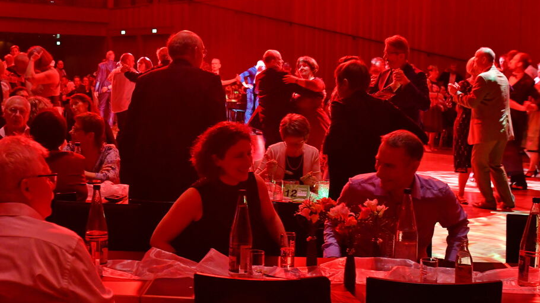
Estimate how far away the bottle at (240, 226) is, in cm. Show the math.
Opposite edges: (242, 189), (239, 274)
True size: about 30.4 cm
Apparent size = sqrt((242 - 239)^2 + (274 - 189)^2) = 85 px
Focal length: about 790 px
Distance from the camera = focal length * true size / apparent size = 790 * 30.4 / 85 = 282.5 cm
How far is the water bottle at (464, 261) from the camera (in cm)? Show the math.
Opposite edges: (464, 239), (464, 283)
True size: about 14.9 cm
Apparent size = 283 - 239 = 44 px
Distance from the camera = focal length * true size / apparent size = 790 * 14.9 / 44 = 267.5 cm
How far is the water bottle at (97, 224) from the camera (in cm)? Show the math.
Opposite edges: (100, 184), (100, 275)
True size: about 34.1 cm
Apparent size = 275 - 184 = 91 px
Distance from the camera = focal length * true size / apparent size = 790 * 34.1 / 91 = 296.0 cm
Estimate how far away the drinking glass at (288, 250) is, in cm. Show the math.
Opposite edges: (288, 232), (286, 268)
True size: about 13.4 cm
Apparent size = sqrt((288 - 286)^2 + (268 - 232)^2) = 36 px
Distance from the camera = focal length * true size / apparent size = 790 * 13.4 / 36 = 294.1 cm
